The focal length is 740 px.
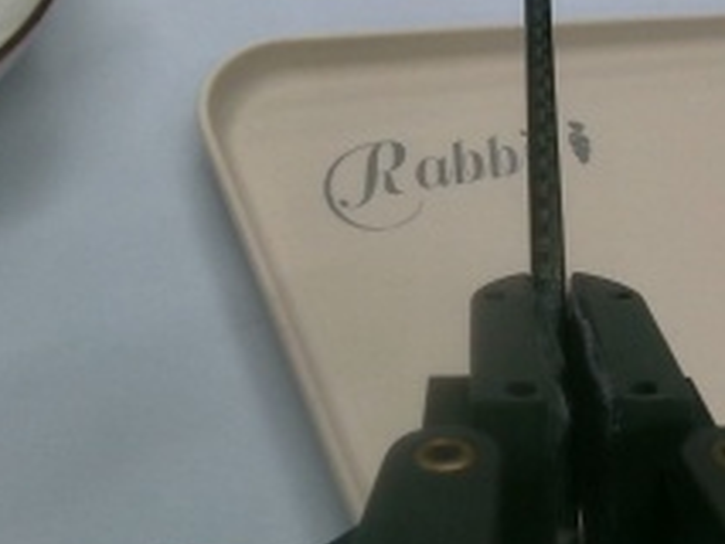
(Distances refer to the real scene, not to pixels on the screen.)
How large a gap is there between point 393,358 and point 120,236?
0.075 m

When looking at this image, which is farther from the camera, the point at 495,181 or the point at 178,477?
the point at 495,181

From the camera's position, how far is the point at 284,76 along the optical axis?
0.778 ft

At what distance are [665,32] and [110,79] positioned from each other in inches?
8.29

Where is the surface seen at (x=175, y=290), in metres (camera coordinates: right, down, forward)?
(-0.045, 0.005, 0.193)

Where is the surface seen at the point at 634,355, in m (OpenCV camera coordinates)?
(0.031, 0.009, 0.080)

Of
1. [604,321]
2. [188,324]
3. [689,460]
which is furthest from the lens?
[188,324]

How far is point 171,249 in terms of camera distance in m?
0.200

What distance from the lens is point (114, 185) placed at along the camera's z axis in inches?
8.13

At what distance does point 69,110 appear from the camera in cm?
21.7

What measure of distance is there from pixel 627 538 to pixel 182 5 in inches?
8.87

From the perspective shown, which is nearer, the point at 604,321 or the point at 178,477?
the point at 604,321

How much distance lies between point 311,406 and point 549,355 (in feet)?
0.318

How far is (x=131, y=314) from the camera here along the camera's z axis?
18.7 centimetres

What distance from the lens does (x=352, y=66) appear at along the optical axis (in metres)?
0.246

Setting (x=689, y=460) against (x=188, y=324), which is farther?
(x=188, y=324)

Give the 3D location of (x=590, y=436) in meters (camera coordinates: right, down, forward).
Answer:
(0.025, 0.018, 0.078)

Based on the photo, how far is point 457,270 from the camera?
21.2 centimetres

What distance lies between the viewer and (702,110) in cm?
27.8

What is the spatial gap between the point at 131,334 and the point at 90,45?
0.096 metres

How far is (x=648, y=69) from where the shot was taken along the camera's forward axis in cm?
28.3

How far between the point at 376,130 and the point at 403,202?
0.092ft

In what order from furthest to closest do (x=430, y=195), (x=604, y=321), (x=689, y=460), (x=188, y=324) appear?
(x=430, y=195) → (x=188, y=324) → (x=604, y=321) → (x=689, y=460)
